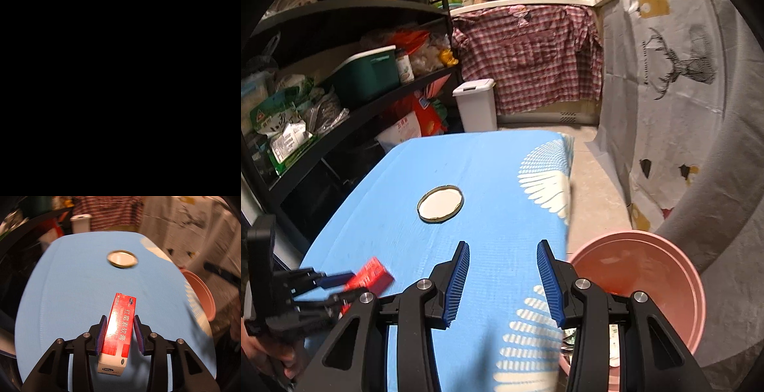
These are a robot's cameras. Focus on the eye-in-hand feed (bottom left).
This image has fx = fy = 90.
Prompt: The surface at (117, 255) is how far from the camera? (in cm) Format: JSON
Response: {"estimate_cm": 24.6}

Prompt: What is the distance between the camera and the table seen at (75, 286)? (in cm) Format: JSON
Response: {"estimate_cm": 16.9}

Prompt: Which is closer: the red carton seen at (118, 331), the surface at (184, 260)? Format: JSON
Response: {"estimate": "red carton seen at (118, 331)"}

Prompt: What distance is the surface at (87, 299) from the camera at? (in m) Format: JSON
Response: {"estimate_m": 0.158}

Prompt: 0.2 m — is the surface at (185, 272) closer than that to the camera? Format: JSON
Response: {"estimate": false}

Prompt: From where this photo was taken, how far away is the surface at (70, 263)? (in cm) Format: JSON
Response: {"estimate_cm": 20.5}

